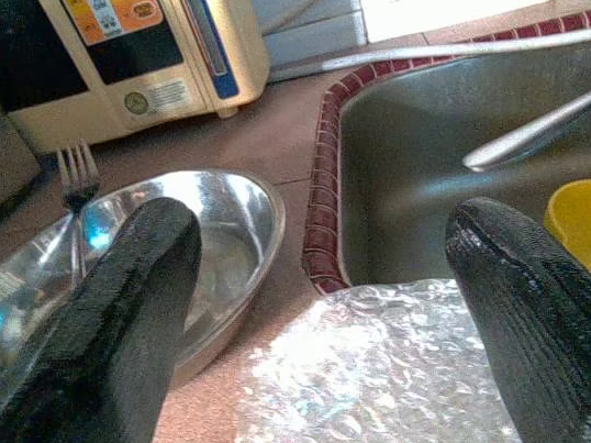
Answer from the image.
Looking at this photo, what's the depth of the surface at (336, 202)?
276 mm
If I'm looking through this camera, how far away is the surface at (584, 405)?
60 mm
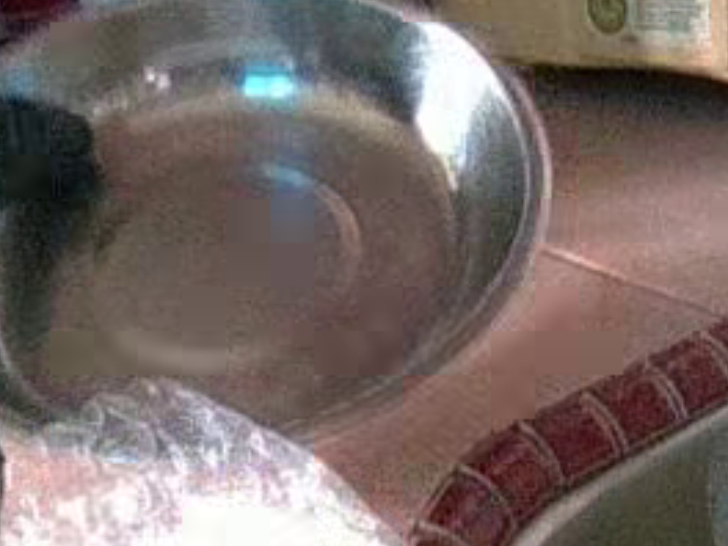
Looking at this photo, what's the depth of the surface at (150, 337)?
262 mm
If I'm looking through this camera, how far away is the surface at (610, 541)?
262 mm
